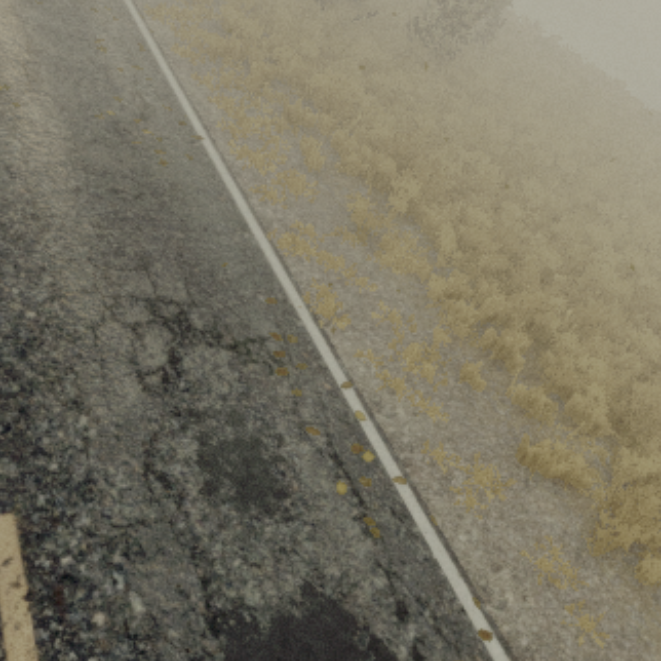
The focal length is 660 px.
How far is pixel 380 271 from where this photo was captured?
10151 mm

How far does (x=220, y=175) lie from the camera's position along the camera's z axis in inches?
410

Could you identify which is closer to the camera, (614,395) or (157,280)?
(157,280)

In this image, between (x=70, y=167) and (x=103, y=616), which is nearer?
(x=103, y=616)

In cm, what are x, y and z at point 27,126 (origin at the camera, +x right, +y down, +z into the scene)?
(-401, -261, 935)

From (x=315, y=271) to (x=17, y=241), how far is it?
379cm

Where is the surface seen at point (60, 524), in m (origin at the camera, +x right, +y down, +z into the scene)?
(-2.05, 1.48, 4.81)

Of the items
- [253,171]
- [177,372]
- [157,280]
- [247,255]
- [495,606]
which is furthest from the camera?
[253,171]

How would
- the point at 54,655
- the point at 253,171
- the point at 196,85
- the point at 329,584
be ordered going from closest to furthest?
the point at 54,655 → the point at 329,584 → the point at 253,171 → the point at 196,85

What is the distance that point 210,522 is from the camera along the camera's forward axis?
5281 mm

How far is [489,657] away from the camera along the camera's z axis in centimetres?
520

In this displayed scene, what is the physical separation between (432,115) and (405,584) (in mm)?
13424

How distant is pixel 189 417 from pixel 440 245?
6622mm

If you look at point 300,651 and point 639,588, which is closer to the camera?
point 300,651

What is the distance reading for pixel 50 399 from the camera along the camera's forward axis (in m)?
5.76

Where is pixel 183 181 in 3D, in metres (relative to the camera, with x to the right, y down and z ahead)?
(-2.06, -2.01, 9.78)

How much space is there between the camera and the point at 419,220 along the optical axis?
39.2 feet

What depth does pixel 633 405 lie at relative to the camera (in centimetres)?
916

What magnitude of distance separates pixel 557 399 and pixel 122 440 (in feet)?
19.9

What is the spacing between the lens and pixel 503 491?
283 inches

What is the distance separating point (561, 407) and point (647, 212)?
947cm

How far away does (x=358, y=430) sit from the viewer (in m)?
6.94
